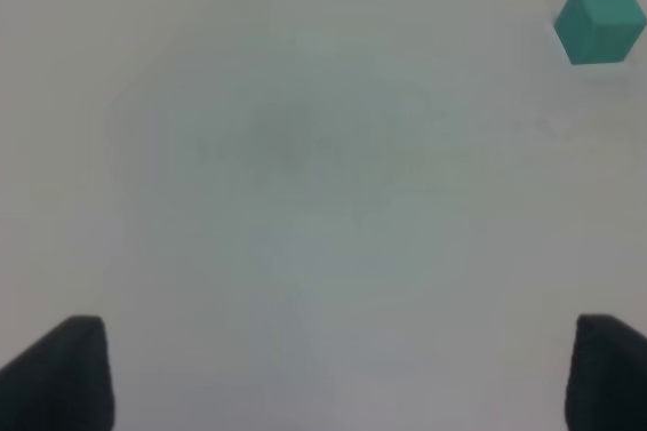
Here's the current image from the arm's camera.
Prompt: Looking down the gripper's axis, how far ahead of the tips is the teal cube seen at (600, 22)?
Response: About 36.6 cm along the axis.

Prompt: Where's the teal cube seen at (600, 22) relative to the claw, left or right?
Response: Right for the teal cube seen at (600, 22).

